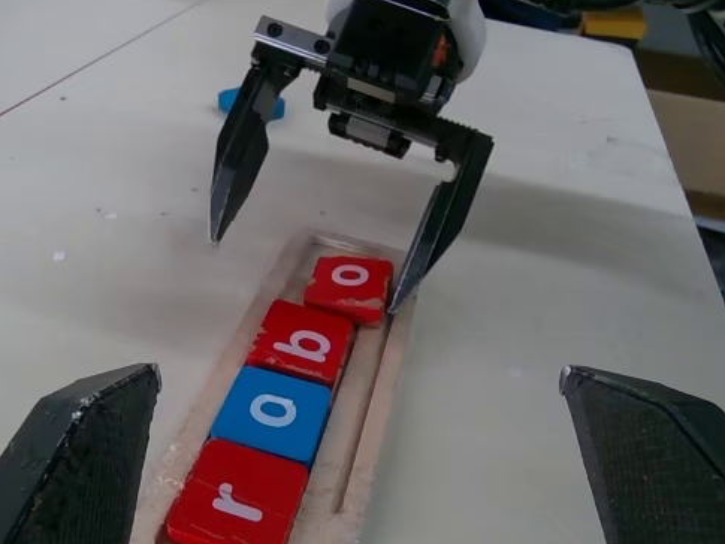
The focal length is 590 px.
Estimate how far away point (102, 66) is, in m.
0.369
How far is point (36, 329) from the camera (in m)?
0.203
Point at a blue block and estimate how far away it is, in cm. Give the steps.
Pixel: (272, 411)
Endpoints: (226, 399), (322, 428)
Size in pixels = sqrt((322 - 226)**2 + (428 - 399)**2) = 100 px
True size ~ 3.1 cm
Depth = focal length * true size / size in pixels = 590 * 3.1 / 100 = 18.3 cm
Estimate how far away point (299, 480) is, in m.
0.166
